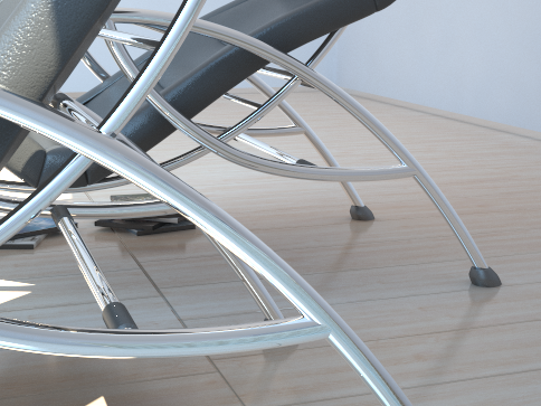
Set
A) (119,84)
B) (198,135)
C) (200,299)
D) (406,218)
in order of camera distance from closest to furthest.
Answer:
(198,135), (200,299), (119,84), (406,218)

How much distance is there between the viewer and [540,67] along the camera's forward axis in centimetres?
481

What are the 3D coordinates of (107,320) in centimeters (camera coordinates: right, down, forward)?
(-20, 14, 122)

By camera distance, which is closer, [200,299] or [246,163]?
[246,163]

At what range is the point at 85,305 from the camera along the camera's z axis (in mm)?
2279

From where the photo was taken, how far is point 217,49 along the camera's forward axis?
2.49 meters

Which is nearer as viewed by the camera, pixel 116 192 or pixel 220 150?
pixel 220 150

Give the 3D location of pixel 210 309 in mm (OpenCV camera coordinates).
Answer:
(-133, 236, 2252)

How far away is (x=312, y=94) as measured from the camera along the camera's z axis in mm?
7145

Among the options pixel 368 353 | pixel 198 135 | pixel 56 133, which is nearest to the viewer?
pixel 56 133

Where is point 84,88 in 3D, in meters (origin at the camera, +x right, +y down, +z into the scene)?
(-1.28, -0.79, 6.84)

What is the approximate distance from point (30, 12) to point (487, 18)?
4466 millimetres

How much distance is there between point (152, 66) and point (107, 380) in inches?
33.7

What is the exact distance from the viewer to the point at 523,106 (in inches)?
196

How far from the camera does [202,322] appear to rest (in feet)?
7.09

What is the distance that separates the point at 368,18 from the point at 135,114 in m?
4.83

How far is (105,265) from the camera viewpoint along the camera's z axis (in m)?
2.61

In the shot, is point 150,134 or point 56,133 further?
point 150,134

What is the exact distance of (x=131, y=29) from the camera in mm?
6859

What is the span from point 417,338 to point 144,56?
1152 mm

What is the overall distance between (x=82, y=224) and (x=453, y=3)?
3.23 m

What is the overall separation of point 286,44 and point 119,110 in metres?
1.09

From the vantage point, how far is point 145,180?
1.11 meters
